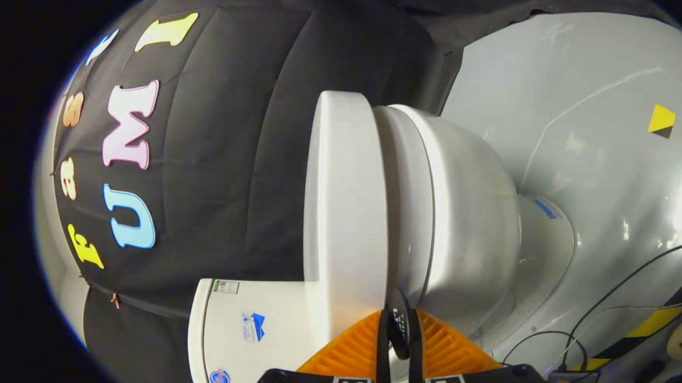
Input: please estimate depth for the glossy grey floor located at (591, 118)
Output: 21.3 cm
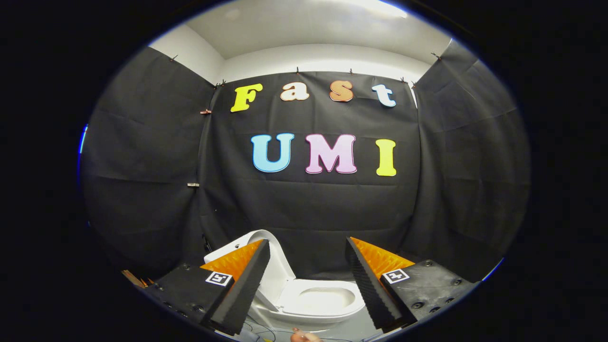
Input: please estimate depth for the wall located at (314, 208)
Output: 96.5 cm
